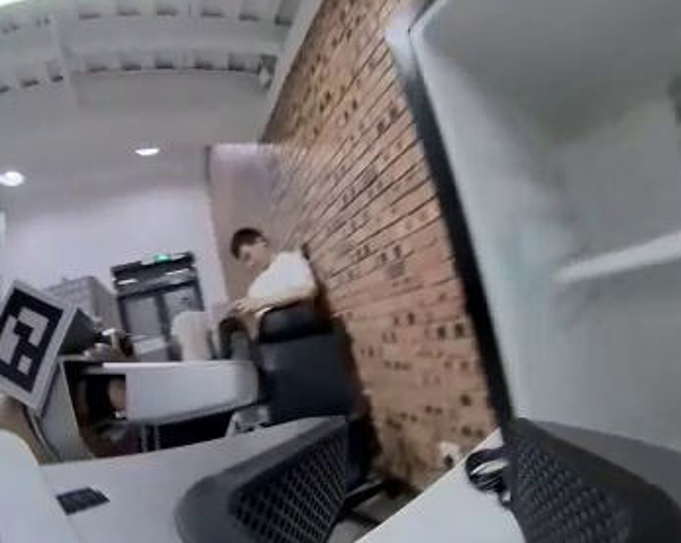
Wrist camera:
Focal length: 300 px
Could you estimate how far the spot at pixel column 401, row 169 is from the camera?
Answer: Measured from the camera, the spot at pixel column 401, row 169 is 94 cm away.
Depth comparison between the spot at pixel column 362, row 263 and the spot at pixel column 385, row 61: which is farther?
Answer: For the spot at pixel column 362, row 263 versus the spot at pixel column 385, row 61, the deeper object is the spot at pixel column 362, row 263.
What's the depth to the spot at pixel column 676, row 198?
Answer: From the viewpoint of this photo, the spot at pixel column 676, row 198 is 16 cm away.
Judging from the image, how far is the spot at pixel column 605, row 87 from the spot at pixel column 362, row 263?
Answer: A straight line from the spot at pixel column 605, row 87 to the spot at pixel column 362, row 263 would be 110 cm long.
